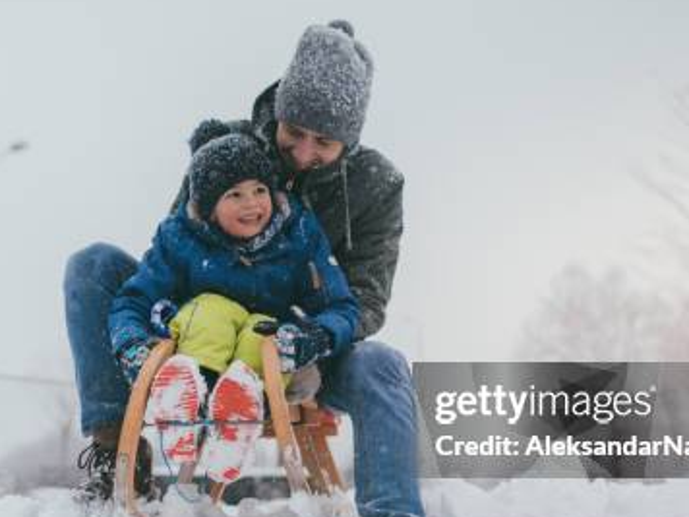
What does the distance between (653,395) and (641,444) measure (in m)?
0.85

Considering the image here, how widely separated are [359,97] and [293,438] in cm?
129

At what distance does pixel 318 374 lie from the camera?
7.46 ft

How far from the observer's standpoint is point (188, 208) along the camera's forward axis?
2.46 m

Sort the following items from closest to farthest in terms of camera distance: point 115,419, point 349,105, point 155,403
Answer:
1. point 155,403
2. point 115,419
3. point 349,105

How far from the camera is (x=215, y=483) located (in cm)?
231

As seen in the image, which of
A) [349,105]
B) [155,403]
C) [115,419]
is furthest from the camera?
[349,105]

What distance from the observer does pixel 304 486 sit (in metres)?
2.10

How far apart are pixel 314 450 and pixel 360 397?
1.94 feet

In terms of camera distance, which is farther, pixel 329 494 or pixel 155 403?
pixel 329 494

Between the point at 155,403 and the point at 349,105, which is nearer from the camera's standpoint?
the point at 155,403

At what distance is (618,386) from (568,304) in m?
21.0

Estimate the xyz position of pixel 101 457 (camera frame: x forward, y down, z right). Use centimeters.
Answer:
(240, 56, -69)

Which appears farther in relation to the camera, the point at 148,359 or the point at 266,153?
the point at 266,153

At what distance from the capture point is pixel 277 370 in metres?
2.09

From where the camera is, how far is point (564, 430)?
6.49m

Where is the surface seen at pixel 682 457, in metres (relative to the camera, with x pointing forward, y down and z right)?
(7.58, 1.73, 2.92)

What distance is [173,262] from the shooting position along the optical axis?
2413 mm

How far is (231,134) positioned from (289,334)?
719 mm

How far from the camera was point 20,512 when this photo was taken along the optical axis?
2391mm

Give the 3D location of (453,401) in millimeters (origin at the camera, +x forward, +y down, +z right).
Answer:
(6279, 1037, 788)

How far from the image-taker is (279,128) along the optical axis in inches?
112

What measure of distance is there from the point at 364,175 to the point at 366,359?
0.88 metres
